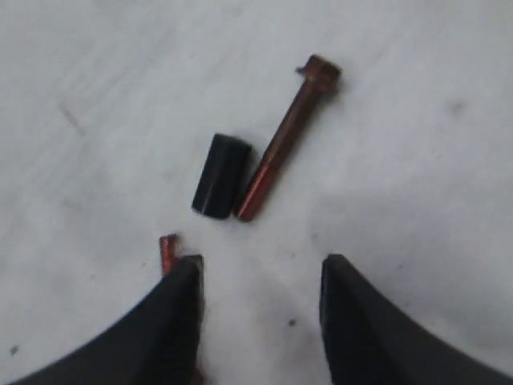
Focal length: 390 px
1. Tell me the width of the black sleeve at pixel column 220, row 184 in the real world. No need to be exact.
About 2 cm
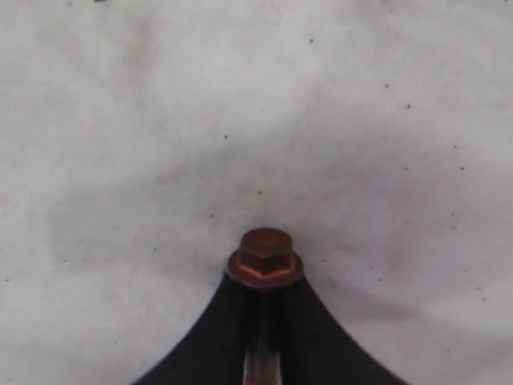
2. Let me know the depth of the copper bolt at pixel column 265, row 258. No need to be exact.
About 11 cm
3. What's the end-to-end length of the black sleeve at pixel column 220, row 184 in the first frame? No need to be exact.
About 4 cm
